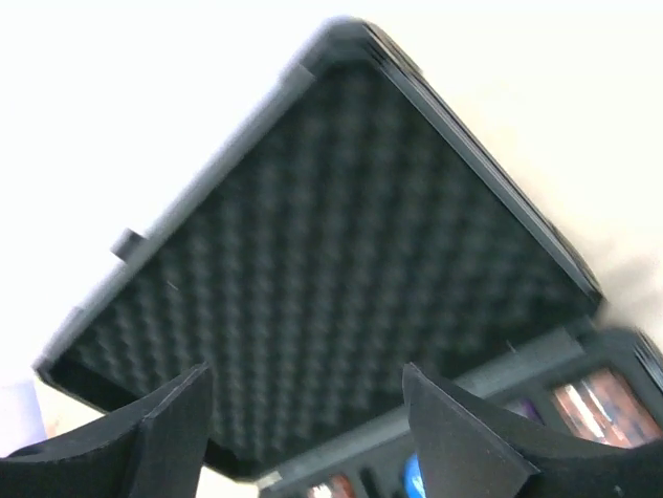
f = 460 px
**Question:** Fingertips to the black case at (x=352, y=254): how far?
**Answer:** Roughly 12.4 centimetres.

